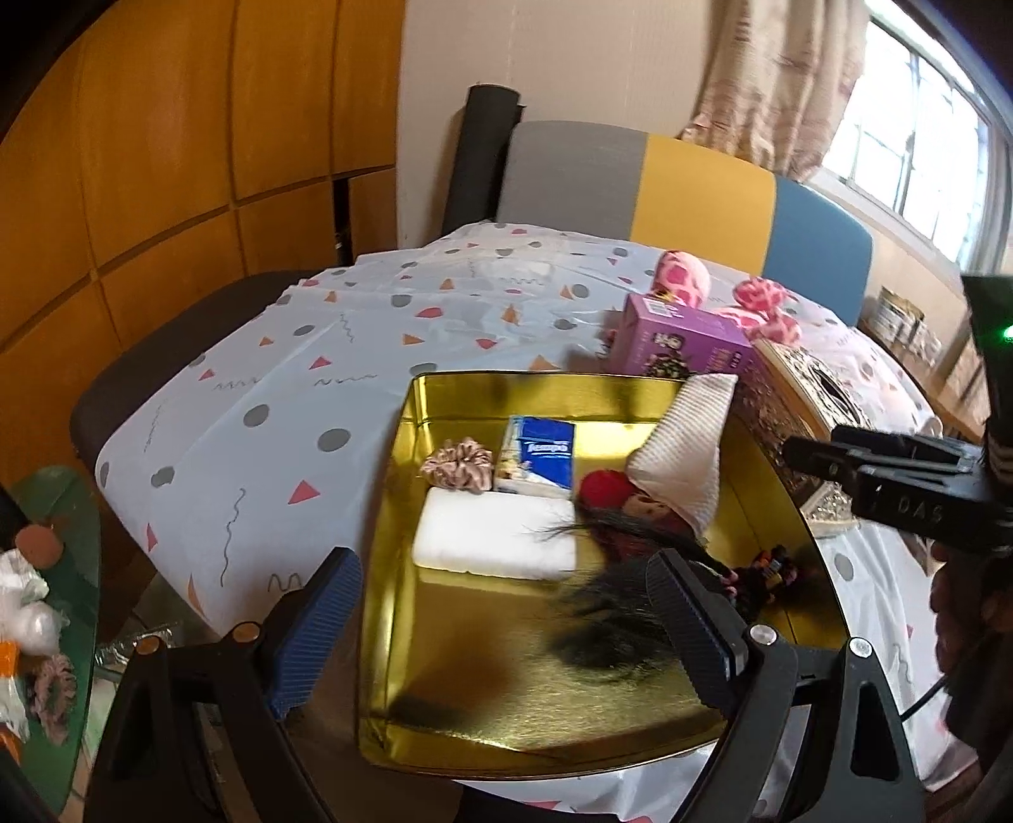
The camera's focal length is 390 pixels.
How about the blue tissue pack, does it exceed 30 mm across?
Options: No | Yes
Yes
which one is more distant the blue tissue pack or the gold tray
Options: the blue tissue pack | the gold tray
the blue tissue pack
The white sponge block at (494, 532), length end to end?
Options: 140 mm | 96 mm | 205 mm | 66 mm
96 mm
